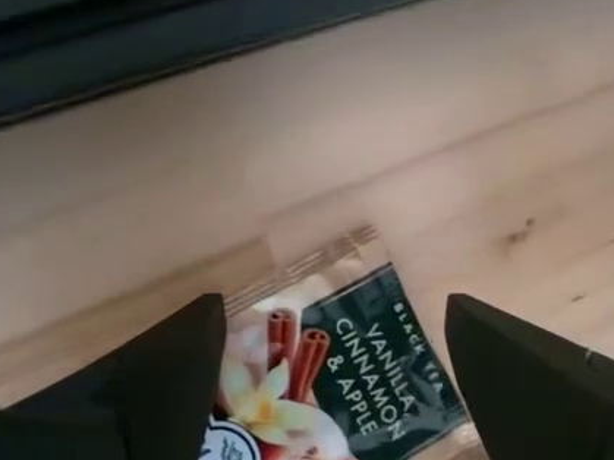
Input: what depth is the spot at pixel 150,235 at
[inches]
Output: ~3.7 inches
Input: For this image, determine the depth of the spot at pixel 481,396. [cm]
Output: ~9.1 centimetres
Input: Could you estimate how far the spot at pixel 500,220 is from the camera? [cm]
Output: ~11.8 centimetres
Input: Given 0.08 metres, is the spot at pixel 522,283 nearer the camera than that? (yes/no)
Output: no
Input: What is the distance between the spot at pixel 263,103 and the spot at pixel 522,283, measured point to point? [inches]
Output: ~3.2 inches
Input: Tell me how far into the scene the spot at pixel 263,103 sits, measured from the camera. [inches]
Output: ~3.7 inches
